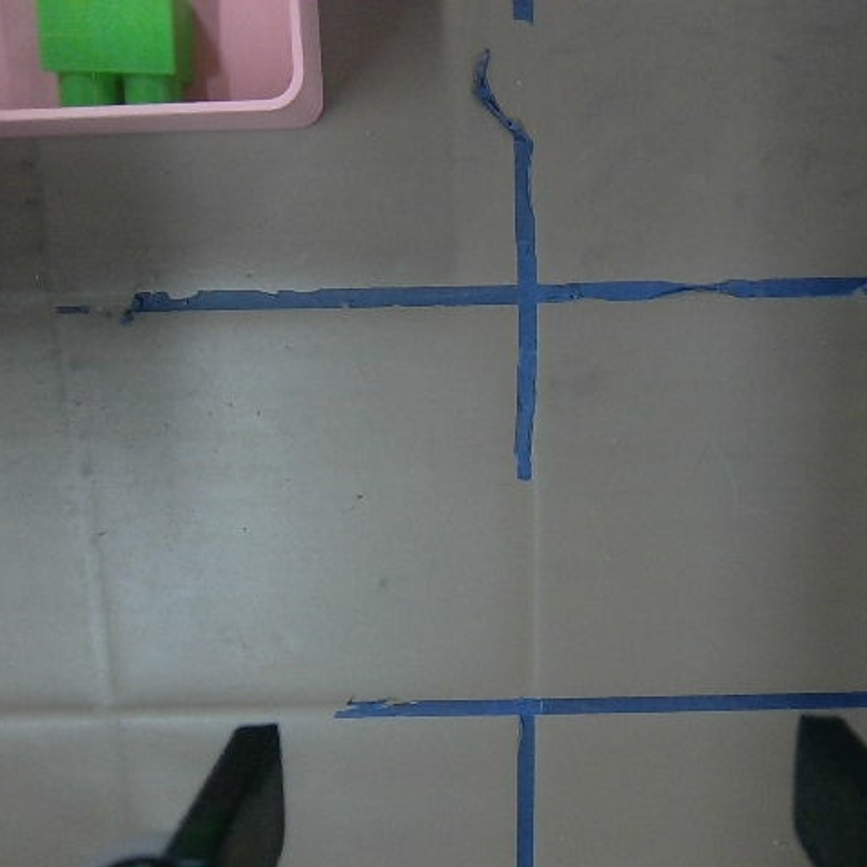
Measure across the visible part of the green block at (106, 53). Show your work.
True size ≈ 6.9 cm
Endpoints: (40, 53), (193, 53)
Size in the image = 193 - 40 = 153 px
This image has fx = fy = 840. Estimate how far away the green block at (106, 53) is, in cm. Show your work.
Distance = focal length * true size / size in the image = 840 * 6.9 / 153 = 37.9 cm
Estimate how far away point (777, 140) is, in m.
0.43
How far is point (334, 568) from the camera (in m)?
0.48
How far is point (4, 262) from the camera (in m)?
0.45
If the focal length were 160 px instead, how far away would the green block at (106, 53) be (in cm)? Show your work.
Distance = focal length * true size / size in the image = 160 * 6.9 / 153 = 7.2 cm
